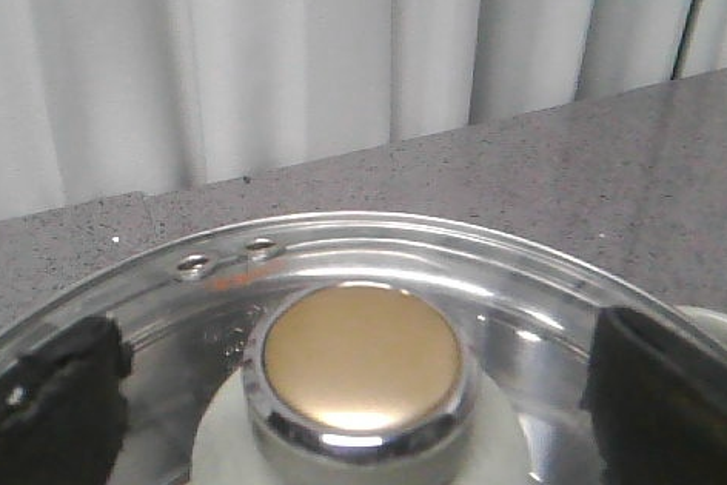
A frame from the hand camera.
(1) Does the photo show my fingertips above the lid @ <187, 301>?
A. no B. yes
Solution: A.
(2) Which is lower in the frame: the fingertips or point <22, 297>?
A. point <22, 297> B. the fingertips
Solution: B.
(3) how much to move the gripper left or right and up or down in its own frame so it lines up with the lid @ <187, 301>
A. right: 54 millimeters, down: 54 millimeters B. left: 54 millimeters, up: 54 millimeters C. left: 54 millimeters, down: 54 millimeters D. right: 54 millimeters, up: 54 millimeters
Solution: C.
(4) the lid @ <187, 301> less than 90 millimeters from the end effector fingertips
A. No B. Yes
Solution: A.
